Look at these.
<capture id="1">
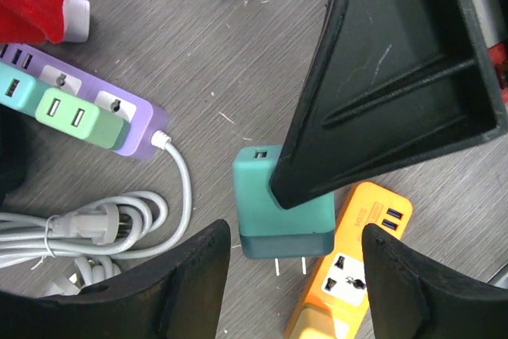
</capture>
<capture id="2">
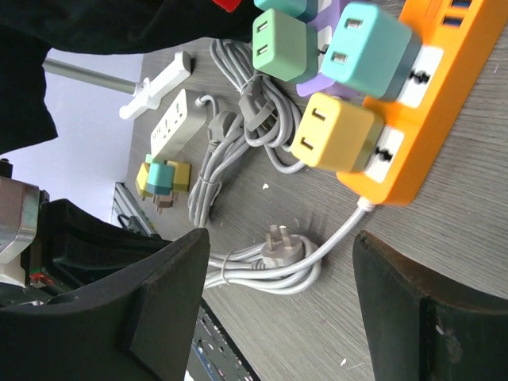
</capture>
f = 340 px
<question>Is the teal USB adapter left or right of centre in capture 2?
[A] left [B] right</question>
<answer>B</answer>
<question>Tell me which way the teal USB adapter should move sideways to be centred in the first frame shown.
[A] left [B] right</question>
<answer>B</answer>
